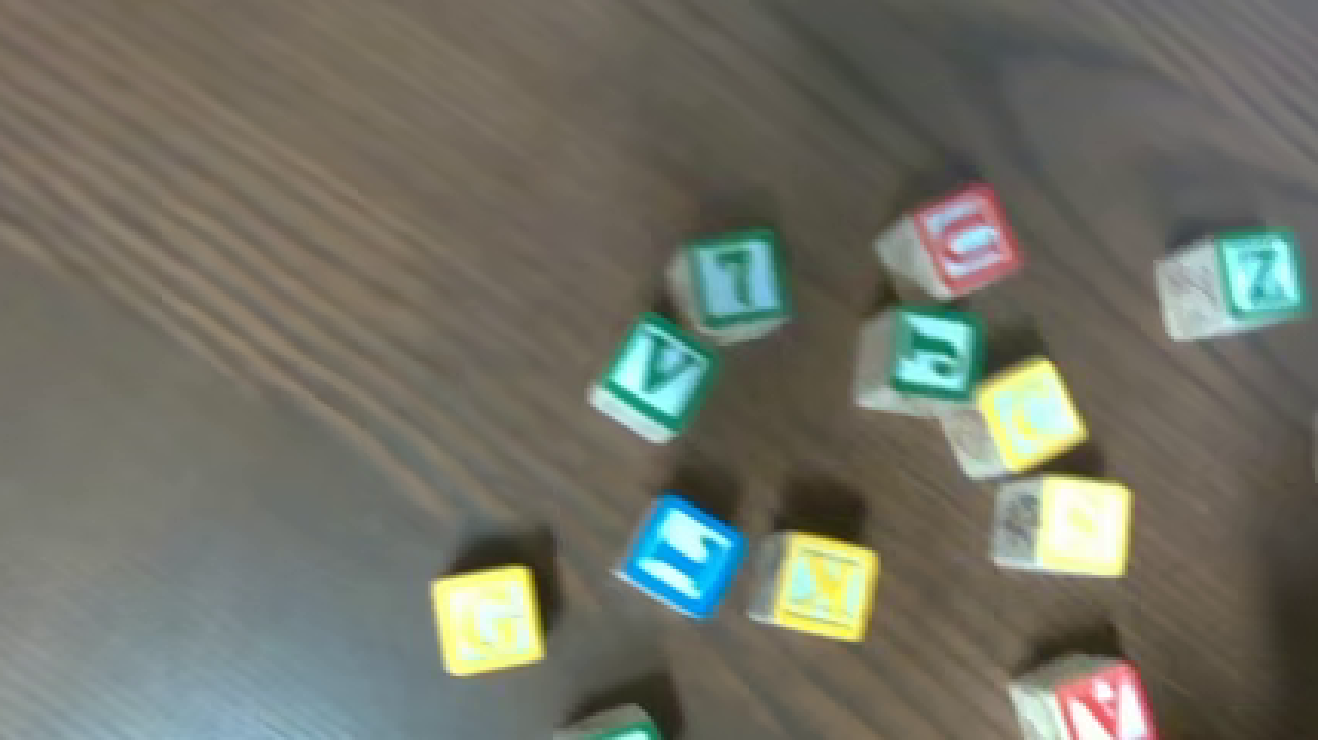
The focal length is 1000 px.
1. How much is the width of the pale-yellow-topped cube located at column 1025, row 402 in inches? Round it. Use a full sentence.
The pale-yellow-topped cube located at column 1025, row 402 is approximately 1 inch in width.
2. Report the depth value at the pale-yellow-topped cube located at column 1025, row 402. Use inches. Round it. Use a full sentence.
The distance between the lens and the pale-yellow-topped cube located at column 1025, row 402 is 13 inches.
